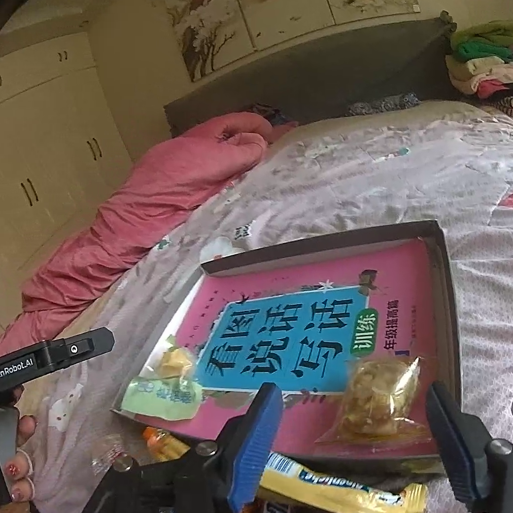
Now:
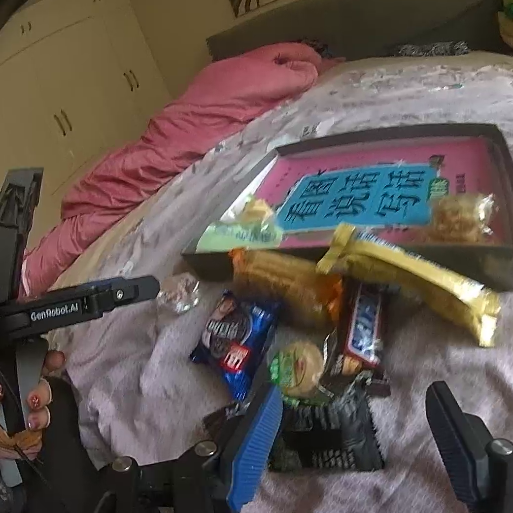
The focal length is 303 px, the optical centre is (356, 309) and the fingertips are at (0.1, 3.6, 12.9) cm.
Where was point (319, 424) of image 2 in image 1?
out of view
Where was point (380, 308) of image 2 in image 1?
[291, 511]
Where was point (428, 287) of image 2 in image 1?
out of view
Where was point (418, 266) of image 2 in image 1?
[315, 495]
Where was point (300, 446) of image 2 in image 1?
out of view
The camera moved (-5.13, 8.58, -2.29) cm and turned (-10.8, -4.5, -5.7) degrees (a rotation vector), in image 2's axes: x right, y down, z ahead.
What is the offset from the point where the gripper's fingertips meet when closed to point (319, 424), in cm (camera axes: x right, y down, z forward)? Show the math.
Match in image 1: out of view, so can't triangulate
Estimated depth ≈ 14.1 cm
Right of the camera ≈ -1.8 cm
Down from the camera ≈ 5.7 cm
From the fingertips = (right, down, depth) - fingertips = (-1.8, 5.7, 14.1) - (0.1, 3.6, 12.9) = (-1.9, 2.1, 1.2) cm
Between the fingers? no
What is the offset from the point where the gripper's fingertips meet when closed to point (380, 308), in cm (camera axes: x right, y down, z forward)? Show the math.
Match in image 1: (291, 511)
Lens distortion: too large to triangulate
Estimated depth ≈ 19.2 cm
Right of the camera = (x - centre x) · depth / focal length = (380 - 356) · 19.2 / 303 = 1.5 cm
Down from the camera = (y - centre y) · depth / focal length = (308 - 309) · 19.2 / 303 = -0.1 cm
From the fingertips = (right, down, depth) - fingertips = (1.5, -0.1, 19.2) - (0.1, 3.6, 12.9) = (1.4, -3.7, 6.3) cm
Between the fingers? no
